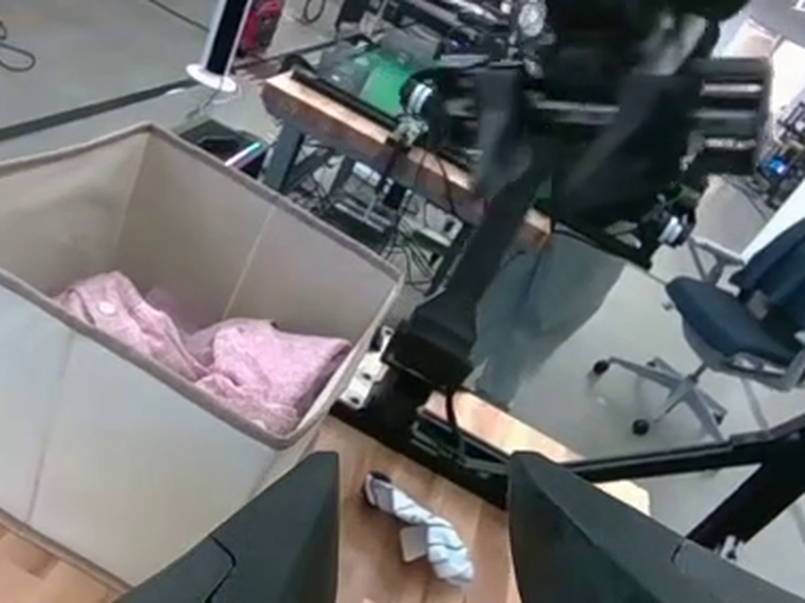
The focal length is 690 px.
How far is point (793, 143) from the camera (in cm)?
471.8
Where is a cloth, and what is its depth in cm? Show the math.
Position in the image: (433, 542)
Edge pixels: (364, 494), (471, 574)
Apparent size = √((471 - 364)² + (574 - 494)²) = 134 px
Actual size ≈ 13.0 cm
Distance from the camera = focal length × actual size / apparent size = 690 × 13.0 / 134 = 66.9 cm
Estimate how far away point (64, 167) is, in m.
0.582
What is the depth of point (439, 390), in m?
0.783
